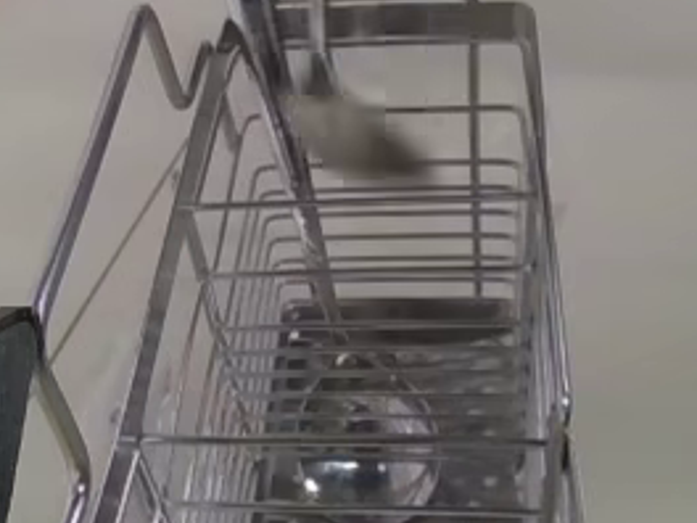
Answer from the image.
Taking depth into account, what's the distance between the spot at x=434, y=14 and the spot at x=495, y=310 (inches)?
about 4.8 inches
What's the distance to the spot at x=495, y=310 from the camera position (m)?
about 0.352 meters
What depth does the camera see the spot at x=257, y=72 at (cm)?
about 26.3 centimeters
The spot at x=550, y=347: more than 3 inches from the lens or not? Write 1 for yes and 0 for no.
1
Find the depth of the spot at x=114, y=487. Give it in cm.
about 17.7 centimeters
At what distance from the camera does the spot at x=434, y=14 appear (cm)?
about 26.0 centimeters
